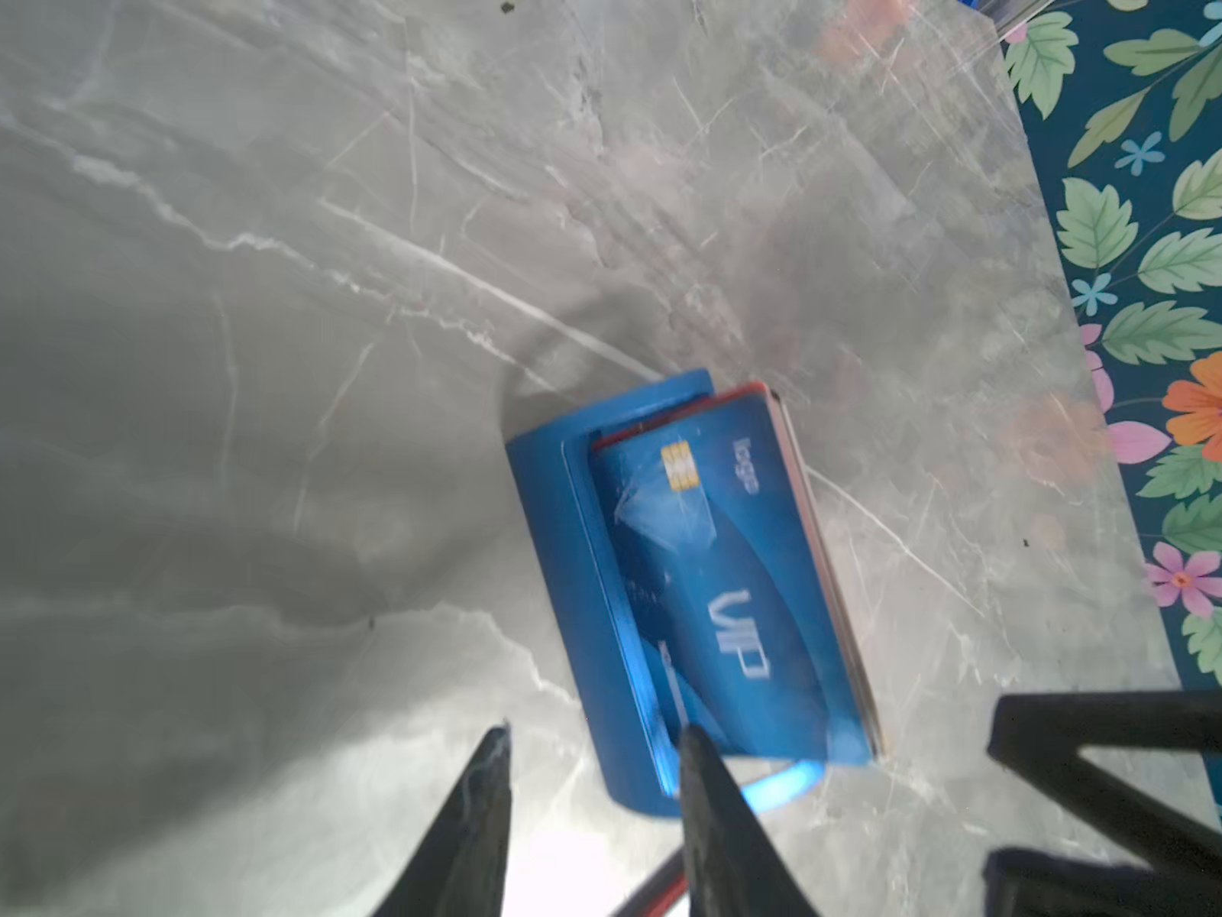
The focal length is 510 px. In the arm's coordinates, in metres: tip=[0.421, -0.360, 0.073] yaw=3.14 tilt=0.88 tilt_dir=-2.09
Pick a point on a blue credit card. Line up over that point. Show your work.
Blue credit card: pixel (701, 485)
Spot straight below the gripper: (507, 705)
Offset right in the picture ≈ 0.030 m
Offset up in the picture ≈ 0.051 m
Picture right, in the arm's axes = (cos(yaw), sin(yaw)) = (cos(3.14), sin(3.14)) = (-1.000, 0.002)
Picture up, in the arm's axes = (-sin(yaw), cos(yaw)) = (-0.002, -1.000)
Move = offset right × picture right + offset up × picture up = 0.030 × (-1.000, 0.002) + 0.051 × (-0.002, -1.000) = (-0.030, -0.051) m
Goal = tip + move = (0.421, -0.360) + (-0.030, -0.051) = (0.391, -0.411) m
Distance to move = √((-0.030)² + (-0.051)²) = 0.059 m
Lined up to begin with (within 0.02 m)? 0.059 ≥ 0.02, so no
